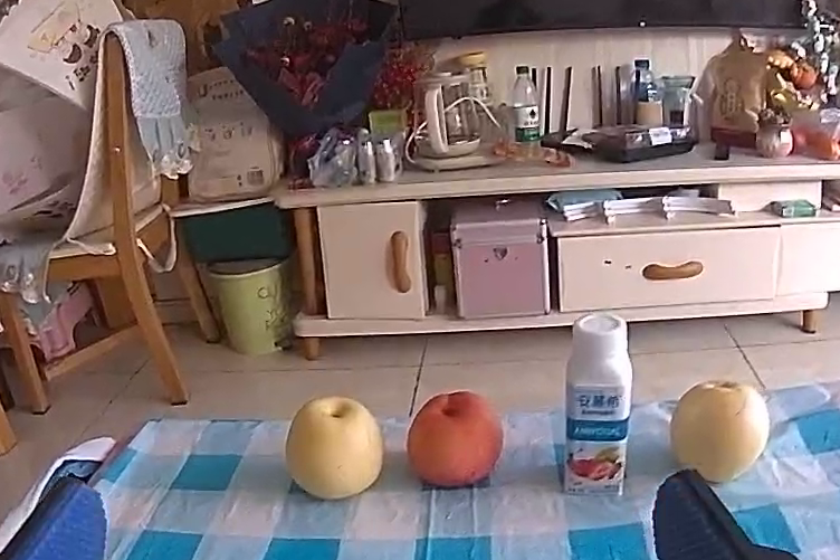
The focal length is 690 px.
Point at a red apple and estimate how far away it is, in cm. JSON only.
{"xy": [457, 430], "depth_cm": 52.7}
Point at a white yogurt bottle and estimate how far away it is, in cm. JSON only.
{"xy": [600, 376], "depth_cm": 47.5}
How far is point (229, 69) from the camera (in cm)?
160.6
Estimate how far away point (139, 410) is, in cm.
163.6
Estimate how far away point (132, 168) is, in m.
1.464
